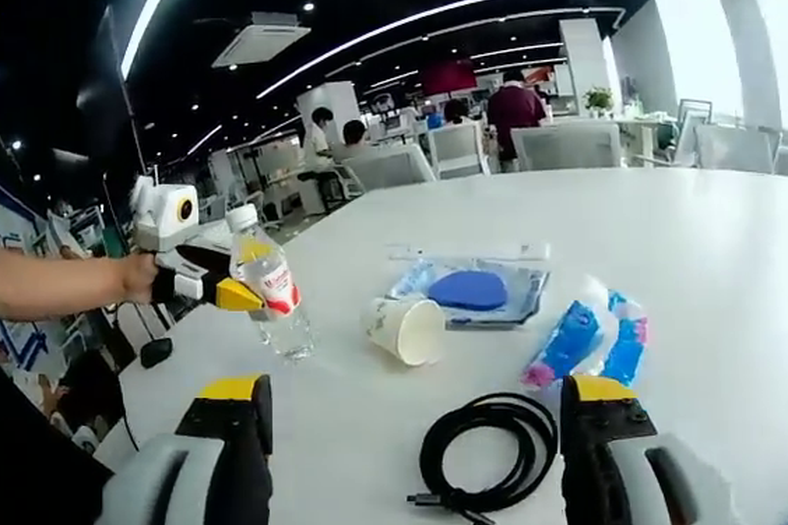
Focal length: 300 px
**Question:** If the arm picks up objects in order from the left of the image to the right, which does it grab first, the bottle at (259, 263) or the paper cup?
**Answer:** the bottle

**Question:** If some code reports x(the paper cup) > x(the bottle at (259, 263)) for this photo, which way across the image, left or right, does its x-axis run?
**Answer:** right

